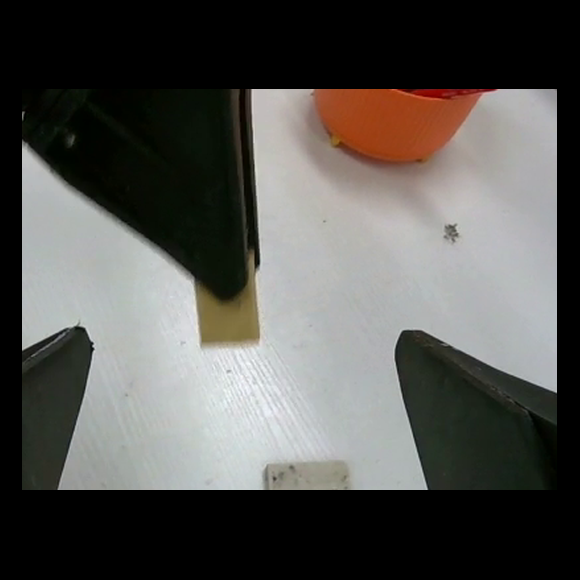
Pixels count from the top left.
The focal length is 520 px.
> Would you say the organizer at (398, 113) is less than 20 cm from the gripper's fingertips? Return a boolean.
false
